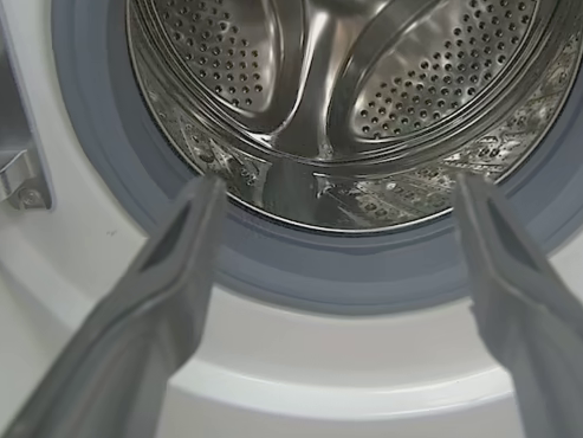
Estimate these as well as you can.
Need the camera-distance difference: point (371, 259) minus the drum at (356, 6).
-23.8 centimetres
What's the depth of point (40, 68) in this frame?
33.1 centimetres
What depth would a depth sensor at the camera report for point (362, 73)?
70.7 centimetres
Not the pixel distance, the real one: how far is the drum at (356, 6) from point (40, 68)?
42.7 centimetres
